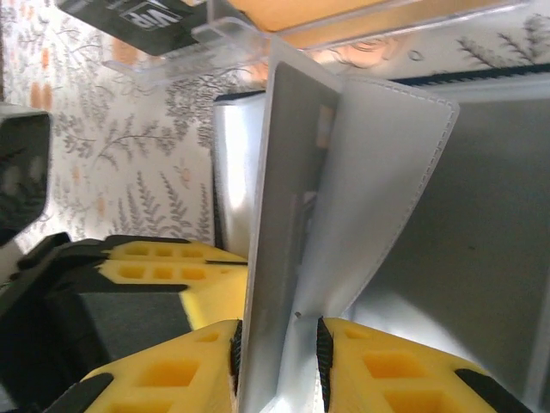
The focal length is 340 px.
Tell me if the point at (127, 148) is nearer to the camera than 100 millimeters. no
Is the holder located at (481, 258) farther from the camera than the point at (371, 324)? no
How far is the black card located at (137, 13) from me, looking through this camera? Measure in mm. ~155 millimeters
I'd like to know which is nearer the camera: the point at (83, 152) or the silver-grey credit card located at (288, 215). the silver-grey credit card located at (288, 215)
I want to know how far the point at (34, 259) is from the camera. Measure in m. ~0.148 meters
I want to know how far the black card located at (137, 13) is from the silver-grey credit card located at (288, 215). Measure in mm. ~131 millimeters
